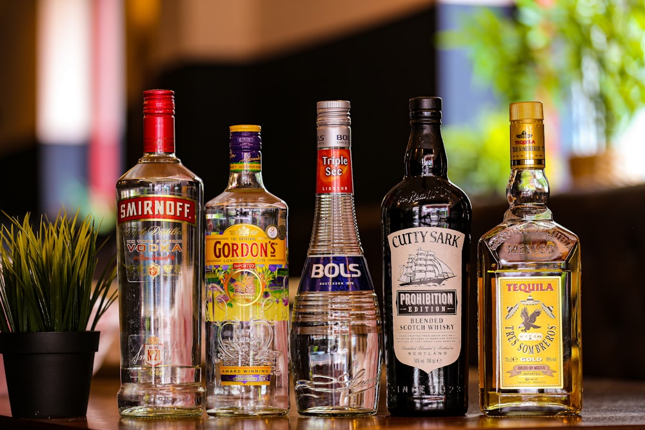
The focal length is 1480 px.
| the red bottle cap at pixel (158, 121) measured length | 0.06 m. |
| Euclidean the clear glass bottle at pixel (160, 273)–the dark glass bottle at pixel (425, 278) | 0.25 m. |
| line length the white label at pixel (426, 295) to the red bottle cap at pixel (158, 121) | 0.31 m. |
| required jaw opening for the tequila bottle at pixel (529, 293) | 0.09 m. |
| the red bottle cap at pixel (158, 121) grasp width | 0.03 m. |
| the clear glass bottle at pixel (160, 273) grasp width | 0.08 m. |
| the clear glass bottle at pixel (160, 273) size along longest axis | 0.31 m. |
